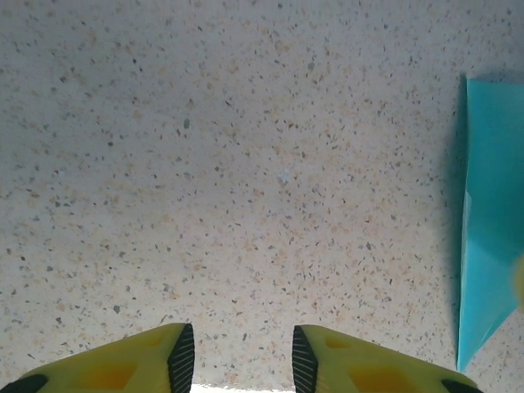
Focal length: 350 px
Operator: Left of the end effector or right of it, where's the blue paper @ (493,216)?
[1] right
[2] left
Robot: 1
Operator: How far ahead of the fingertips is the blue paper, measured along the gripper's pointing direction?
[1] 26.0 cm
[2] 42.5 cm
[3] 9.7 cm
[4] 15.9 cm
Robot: 4
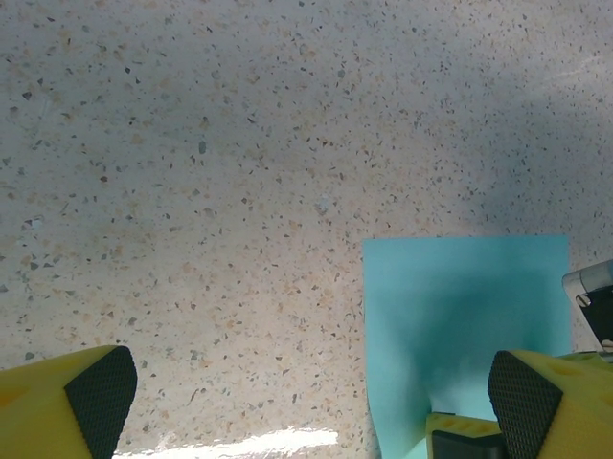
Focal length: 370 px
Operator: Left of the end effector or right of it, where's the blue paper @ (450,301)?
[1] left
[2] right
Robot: 2
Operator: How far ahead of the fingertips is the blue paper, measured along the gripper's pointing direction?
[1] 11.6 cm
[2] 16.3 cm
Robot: 1
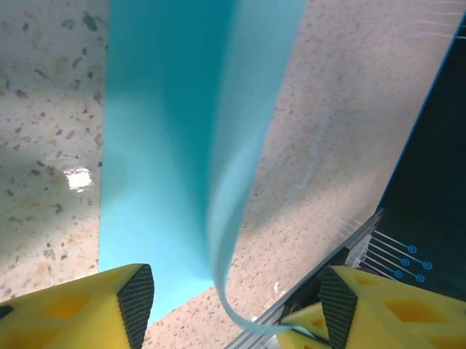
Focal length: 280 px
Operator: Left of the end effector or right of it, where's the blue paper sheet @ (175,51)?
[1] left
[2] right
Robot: 1
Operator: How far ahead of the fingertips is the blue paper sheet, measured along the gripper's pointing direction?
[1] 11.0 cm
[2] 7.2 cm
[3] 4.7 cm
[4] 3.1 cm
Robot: 3
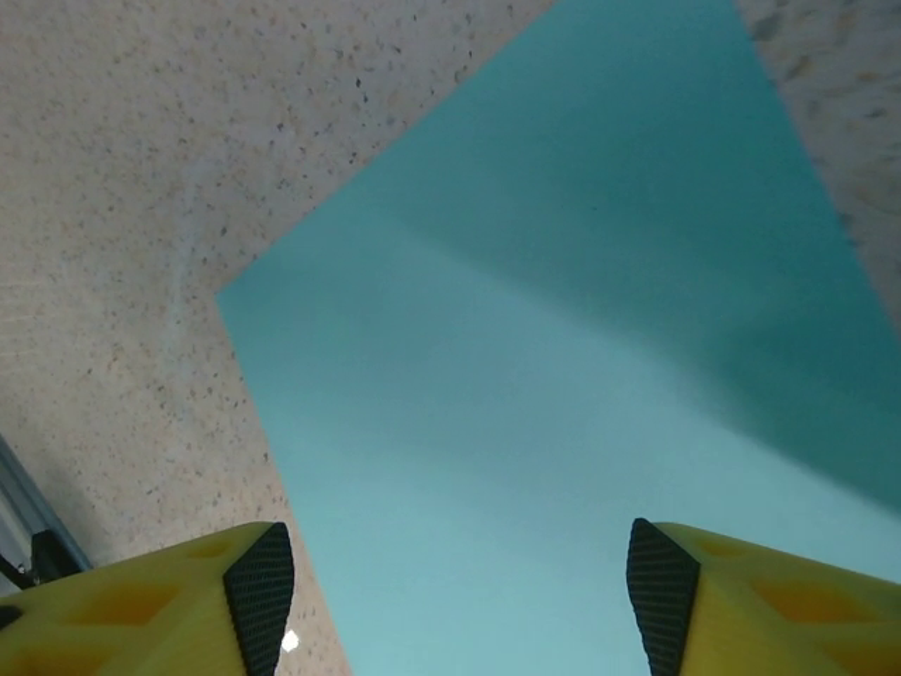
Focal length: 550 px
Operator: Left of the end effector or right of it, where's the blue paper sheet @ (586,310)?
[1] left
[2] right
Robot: 2
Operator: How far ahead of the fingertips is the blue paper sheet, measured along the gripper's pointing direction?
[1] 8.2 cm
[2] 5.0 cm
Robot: 2
